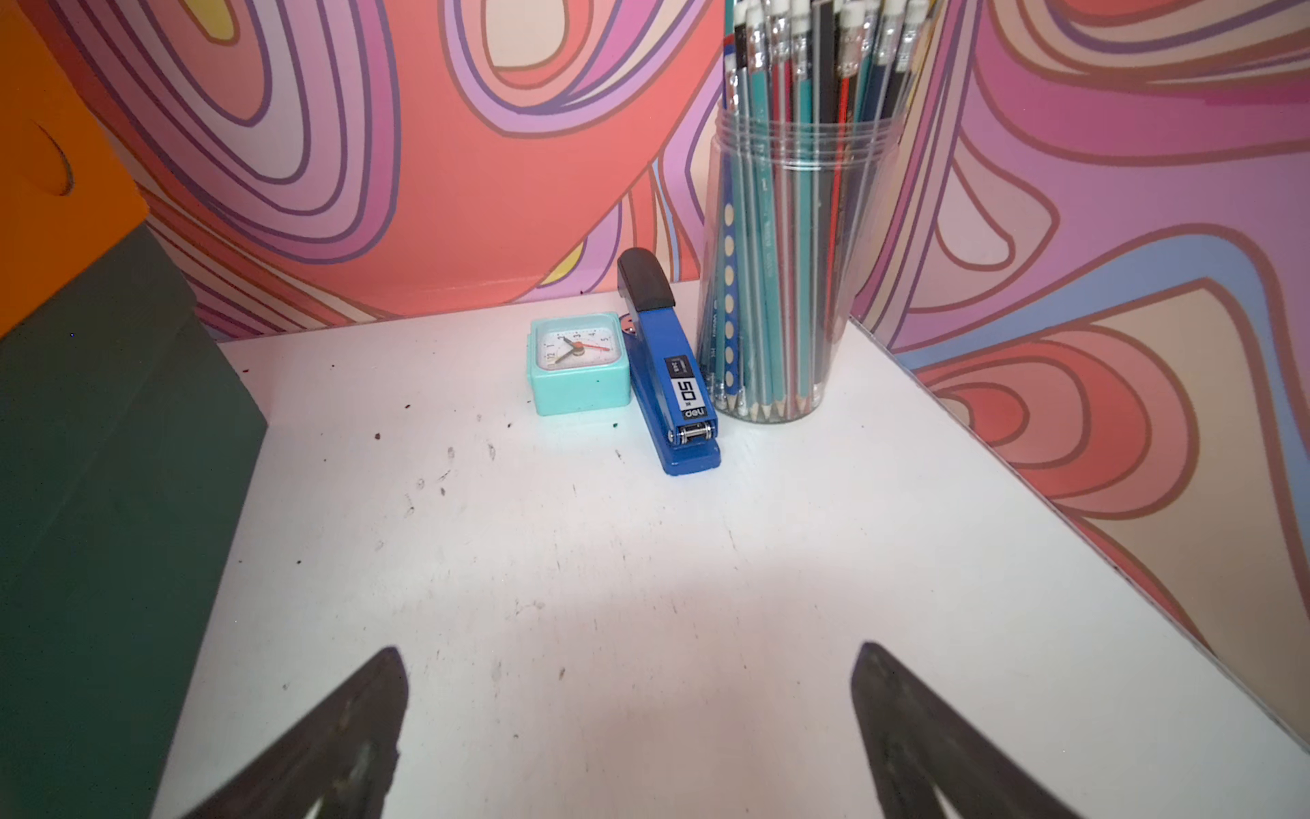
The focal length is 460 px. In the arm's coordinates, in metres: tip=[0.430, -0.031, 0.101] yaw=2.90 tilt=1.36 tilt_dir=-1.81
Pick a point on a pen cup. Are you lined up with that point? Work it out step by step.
Pen cup: at (793, 177)
Where the gripper would land if it went straight down: (636, 802)
Gap right in the picture ≈ 0.070 m
Gap up in the picture ≈ 0.177 m
Picture right, in the arm's axes = (cos(yaw), sin(yaw)) = (cos(2.90), sin(2.90)) = (-0.971, 0.239)
Picture up, in the arm's axes = (-sin(yaw), cos(yaw)) = (-0.239, -0.971)
Move = gap right × picture right + gap up × picture up = 0.070 × (-0.971, 0.239) + 0.177 × (-0.239, -0.971) = (-0.110, -0.155) m
Target = tip + move = (0.430, -0.031) + (-0.110, -0.155) = (0.320, -0.186) m
Length of the move = √((-0.110)² + (-0.155)²) = 0.190 m
Lined up (within 0.02 m)? 0.190 ≥ 0.02, so no
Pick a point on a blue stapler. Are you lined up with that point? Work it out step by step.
Blue stapler: at (671, 390)
Where the gripper would land if it went straight down: (636, 802)
Gap right in the picture ≈ 0.019 m
Gap up in the picture ≈ 0.162 m
Picture right, in the arm's axes = (cos(yaw), sin(yaw)) = (cos(2.90), sin(2.90)) = (-0.971, 0.239)
Picture up, in the arm's axes = (-sin(yaw), cos(yaw)) = (-0.239, -0.971)
Move = gap right × picture right + gap up × picture up = 0.019 × (-0.971, 0.239) + 0.162 × (-0.239, -0.971) = (-0.057, -0.153) m
Target = tip + move = (0.430, -0.031) + (-0.057, -0.153) = (0.373, -0.184) m
Length of the move = √((-0.057)² + (-0.153)²) = 0.163 m
Lined up (within 0.02 m)? 0.163 ≥ 0.02, so no
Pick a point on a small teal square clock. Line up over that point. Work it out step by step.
Small teal square clock: at (580, 377)
Where the gripper would land if it went straight down: (636, 802)
Gap right in the picture ≈ -0.035 m
Gap up in the picture ≈ 0.189 m
Picture right, in the arm's axes = (cos(yaw), sin(yaw)) = (cos(2.90), sin(2.90)) = (-0.971, 0.239)
Picture up, in the arm's axes = (-sin(yaw), cos(yaw)) = (-0.239, -0.971)
Move = gap right × picture right + gap up × picture up = -0.035 × (-0.971, 0.239) + 0.189 × (-0.239, -0.971) = (-0.011, -0.192) m
Target = tip + move = (0.430, -0.031) + (-0.011, -0.192) = (0.419, -0.223) m
Length of the move = √((-0.011)² + (-0.192)²) = 0.192 m
Lined up before moving (within 0.02 m)? 0.192 ≥ 0.02, so no
